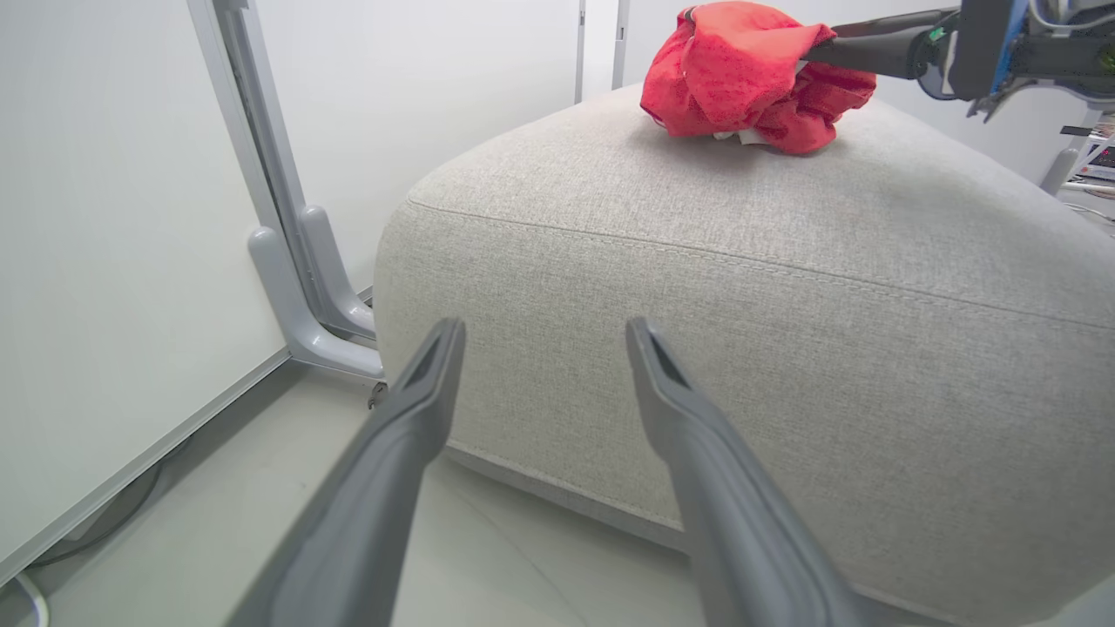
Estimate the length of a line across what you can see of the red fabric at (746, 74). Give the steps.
True span ≈ 15.4 cm
Endpoints: (654, 60), (871, 93)
Apparent span = √((871 - 654)² + (93 - 60)²) = 219 px
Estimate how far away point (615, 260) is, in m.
0.261
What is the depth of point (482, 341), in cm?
30.7
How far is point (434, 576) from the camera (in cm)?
40.3
